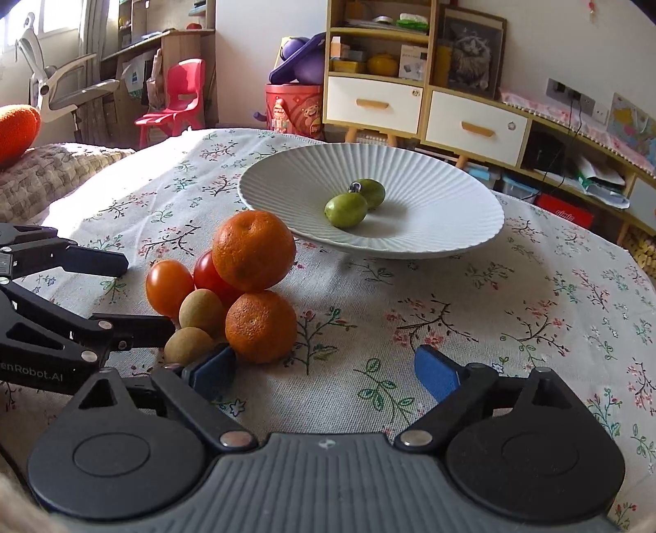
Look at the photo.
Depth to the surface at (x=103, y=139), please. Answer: 146.7 cm
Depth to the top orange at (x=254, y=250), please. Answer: 13.4 cm
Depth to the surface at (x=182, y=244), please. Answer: 21.7 cm
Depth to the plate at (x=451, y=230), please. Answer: 21.0 cm
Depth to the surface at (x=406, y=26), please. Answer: 78.2 cm
